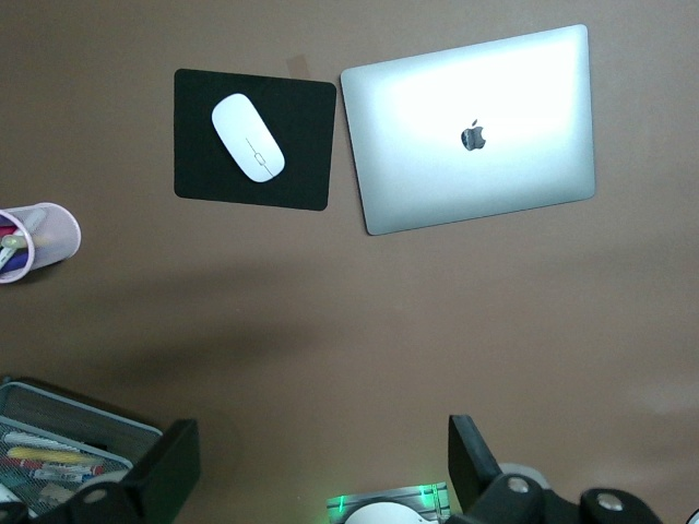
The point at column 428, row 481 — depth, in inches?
26.0 inches.
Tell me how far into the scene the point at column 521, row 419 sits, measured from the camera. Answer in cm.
63.3 centimeters.
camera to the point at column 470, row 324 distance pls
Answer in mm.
600 millimeters.
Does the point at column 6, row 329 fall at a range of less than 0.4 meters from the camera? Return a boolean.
False
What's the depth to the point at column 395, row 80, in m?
0.521 meters.
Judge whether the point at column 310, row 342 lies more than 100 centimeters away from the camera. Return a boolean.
False
